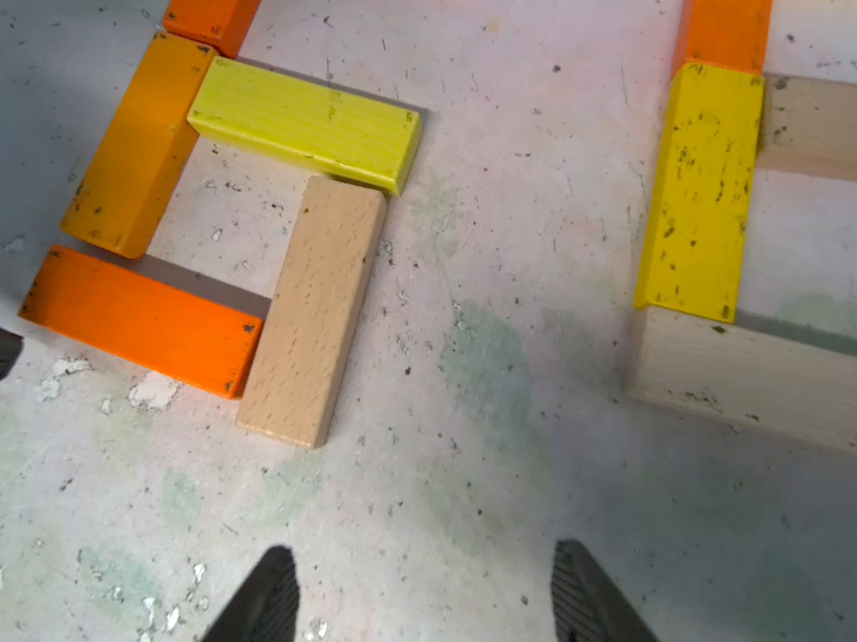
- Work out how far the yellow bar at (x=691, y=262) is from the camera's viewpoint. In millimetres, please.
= 175
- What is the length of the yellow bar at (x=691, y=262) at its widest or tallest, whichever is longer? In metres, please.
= 0.089
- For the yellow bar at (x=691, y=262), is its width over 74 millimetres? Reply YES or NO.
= NO
